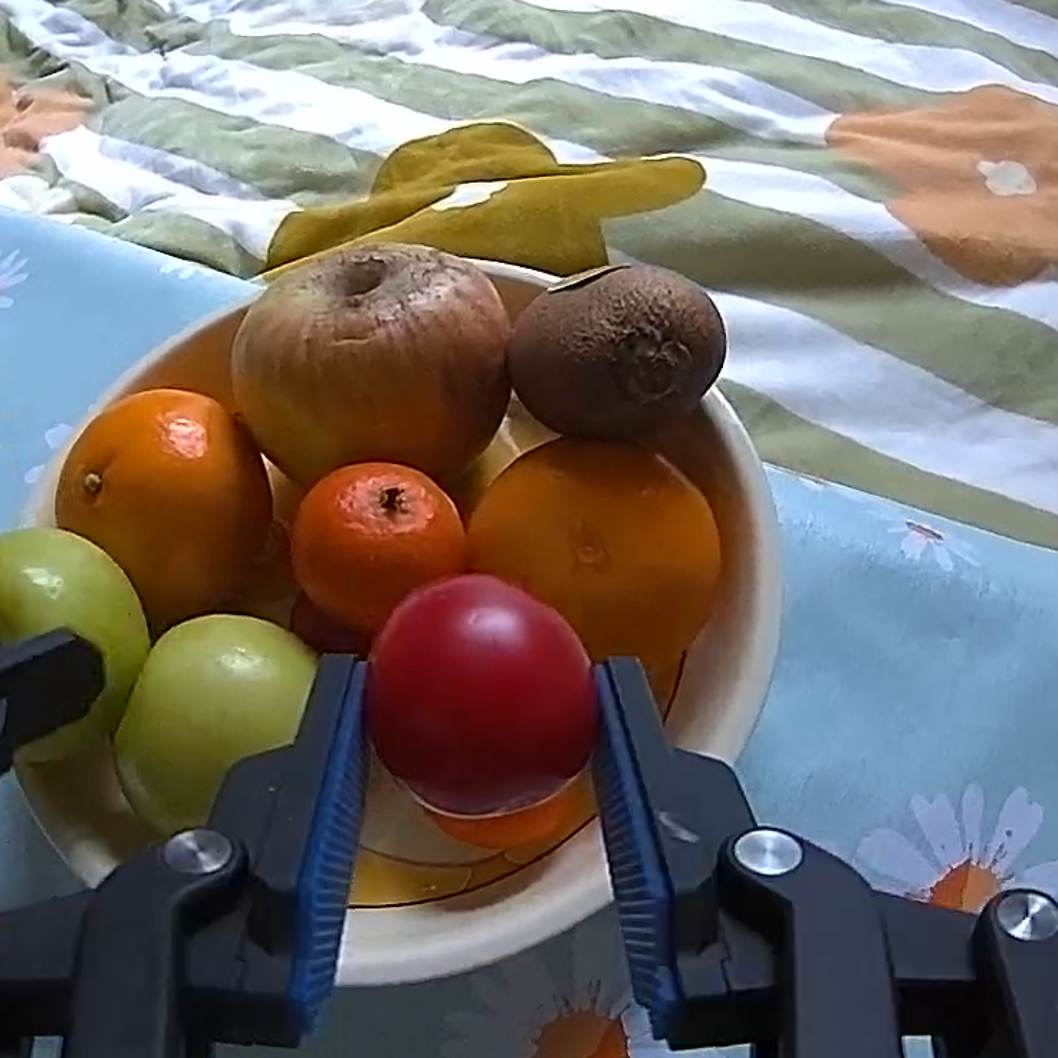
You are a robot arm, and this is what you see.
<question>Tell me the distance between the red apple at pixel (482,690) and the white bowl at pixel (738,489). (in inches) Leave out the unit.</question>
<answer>4.7</answer>
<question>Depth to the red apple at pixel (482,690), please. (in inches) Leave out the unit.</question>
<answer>4.0</answer>
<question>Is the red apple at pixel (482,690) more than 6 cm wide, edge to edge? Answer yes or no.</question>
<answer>No</answer>
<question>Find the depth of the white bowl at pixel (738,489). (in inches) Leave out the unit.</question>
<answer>7.9</answer>
